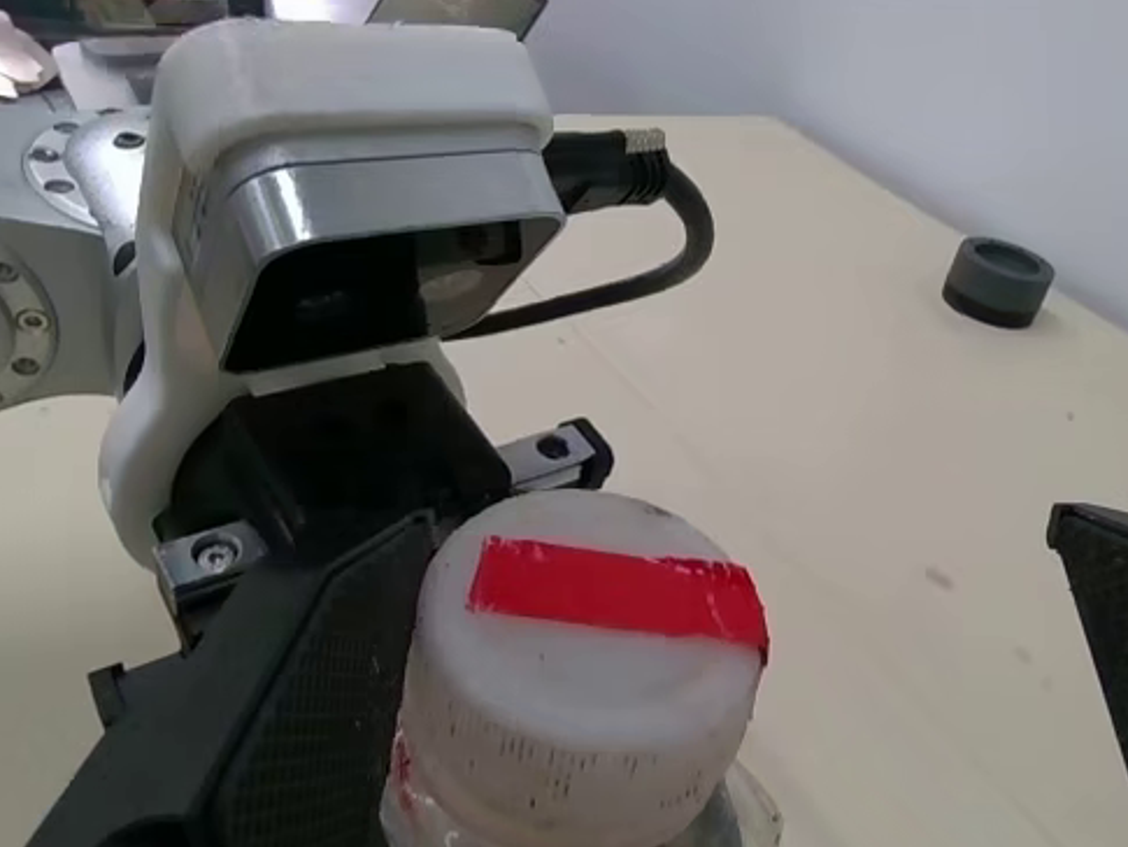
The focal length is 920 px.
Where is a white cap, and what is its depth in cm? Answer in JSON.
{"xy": [568, 741], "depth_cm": 9.0}
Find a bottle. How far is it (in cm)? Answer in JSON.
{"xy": [575, 817], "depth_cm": 9.3}
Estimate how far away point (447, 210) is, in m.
0.108
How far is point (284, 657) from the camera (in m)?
0.067
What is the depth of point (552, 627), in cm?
9.8
